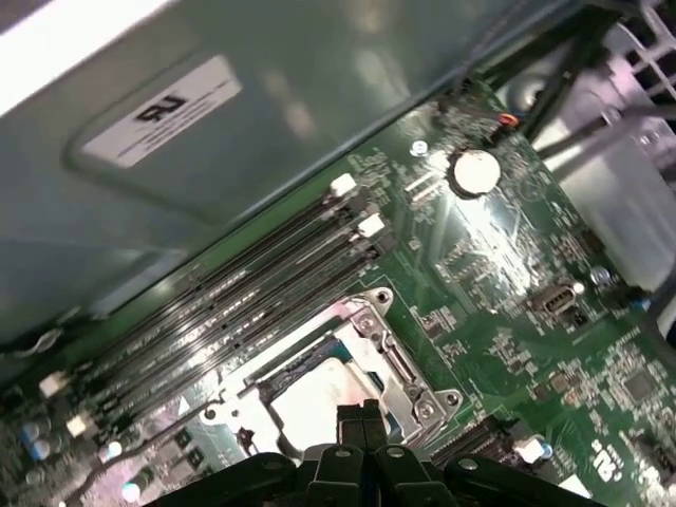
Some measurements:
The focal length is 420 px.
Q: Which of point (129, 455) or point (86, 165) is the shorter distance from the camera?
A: point (86, 165)
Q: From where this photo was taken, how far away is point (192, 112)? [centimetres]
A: 8.6
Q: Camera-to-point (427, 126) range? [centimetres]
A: 19.2
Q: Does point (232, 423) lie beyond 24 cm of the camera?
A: no
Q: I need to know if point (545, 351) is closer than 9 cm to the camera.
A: no
